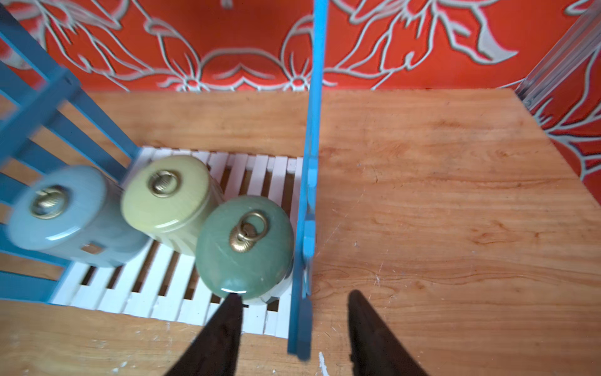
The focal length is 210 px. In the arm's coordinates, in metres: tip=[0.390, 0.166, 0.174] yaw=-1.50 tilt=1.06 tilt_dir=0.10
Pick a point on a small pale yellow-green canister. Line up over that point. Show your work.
Small pale yellow-green canister: at (172, 195)
Going straight down, the gripper lands at: (296, 307)
Gap right in the image ≈ -0.112 m
Gap up in the image ≈ 0.083 m
Image right, in the arm's axes = (cos(yaw), sin(yaw)) = (cos(-1.50), sin(-1.50)) = (0.071, -0.997)
Image up, in the arm's axes = (-sin(yaw), cos(yaw)) = (0.997, 0.071)
Move = gap right * image right + gap up * image up = -0.112 * (0.071, -0.997) + 0.083 * (0.997, 0.071) = (0.075, 0.118) m
Goal = tip + move = (0.390, 0.166) + (0.075, 0.118) = (0.465, 0.284) m
Distance to move = sqrt(0.075^2 + 0.118^2) = 0.140 m
Lined up already (within 0.02 m)? 0.140 >= 0.02, so no
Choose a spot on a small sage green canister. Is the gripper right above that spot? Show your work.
Small sage green canister: at (245, 246)
Going straight down, the gripper lands at: (296, 307)
Gap right in the image ≈ -0.040 m
Gap up in the image ≈ 0.041 m
Image right, in the arm's axes = (cos(yaw), sin(yaw)) = (cos(-1.50), sin(-1.50)) = (0.071, -0.997)
Image up, in the arm's axes = (-sin(yaw), cos(yaw)) = (0.997, 0.071)
Move = gap right * image right + gap up * image up = -0.040 * (0.071, -0.997) + 0.041 * (0.997, 0.071) = (0.038, 0.043) m
Goal = tip + move = (0.390, 0.166) + (0.038, 0.043) = (0.428, 0.209) m
Distance to move = sqrt(0.038^2 + 0.043^2) = 0.057 m
Lined up (within 0.02 m)? 0.057 >= 0.02, so no
